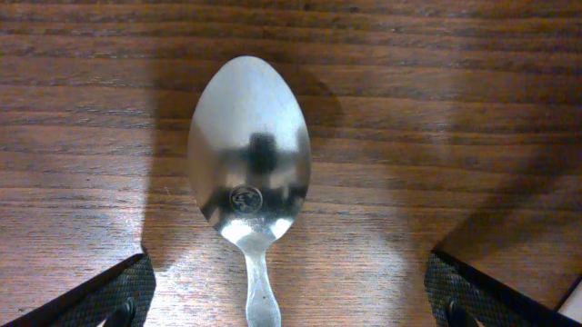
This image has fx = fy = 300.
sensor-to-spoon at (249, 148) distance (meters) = 0.06
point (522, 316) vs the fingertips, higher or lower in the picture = lower
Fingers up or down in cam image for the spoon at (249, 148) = up
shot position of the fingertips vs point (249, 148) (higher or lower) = lower
